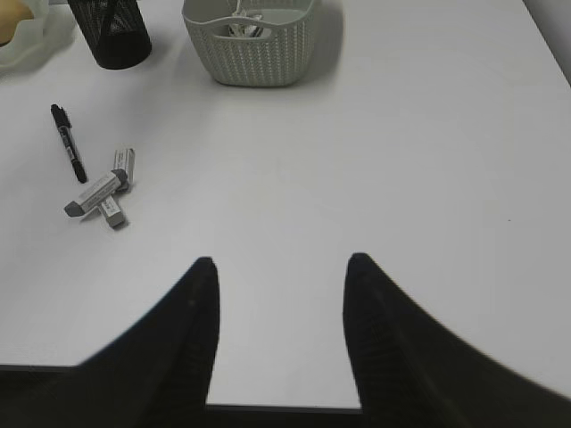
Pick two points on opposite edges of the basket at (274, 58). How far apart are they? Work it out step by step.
True span ≈ 13.8 cm
Edge pixels: (193, 43), (314, 43)
Span in pixels = 314 − 193 = 121 px
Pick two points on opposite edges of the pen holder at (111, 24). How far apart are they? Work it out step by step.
True span ≈ 7.3 cm
Edge pixels: (86, 38), (141, 18)
Span in pixels = √((141 − 86)² + (38 − 18)²) = 59 px
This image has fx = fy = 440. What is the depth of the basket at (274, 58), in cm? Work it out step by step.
Distance from the camera = focal length × true span / span in pixels = 440 × 13.8 / 121 = 50.2 cm
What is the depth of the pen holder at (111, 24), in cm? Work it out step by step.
Distance from the camera = focal length × true span / span in pixels = 440 × 7.3 / 59 = 54.4 cm
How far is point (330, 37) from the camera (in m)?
0.592
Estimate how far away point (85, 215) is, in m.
0.437
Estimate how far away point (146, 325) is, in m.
0.084
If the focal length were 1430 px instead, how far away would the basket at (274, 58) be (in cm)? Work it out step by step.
Distance from the camera = focal length × true span / span in pixels = 1430 × 13.8 / 121 = 163.1 cm
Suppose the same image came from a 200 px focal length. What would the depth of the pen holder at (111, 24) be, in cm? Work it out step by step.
Distance from the camera = focal length × true span / span in pixels = 200 × 7.3 / 59 = 24.7 cm
